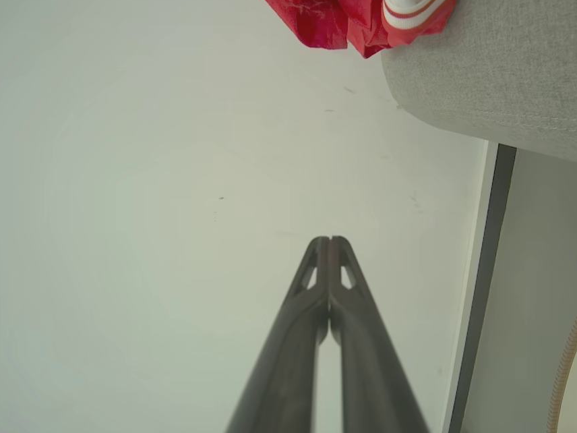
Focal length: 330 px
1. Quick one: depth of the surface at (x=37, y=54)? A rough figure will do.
572 mm
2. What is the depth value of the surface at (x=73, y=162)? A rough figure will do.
634 mm
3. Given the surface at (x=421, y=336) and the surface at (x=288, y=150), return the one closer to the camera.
The surface at (x=288, y=150)
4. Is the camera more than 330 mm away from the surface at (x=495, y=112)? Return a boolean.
False
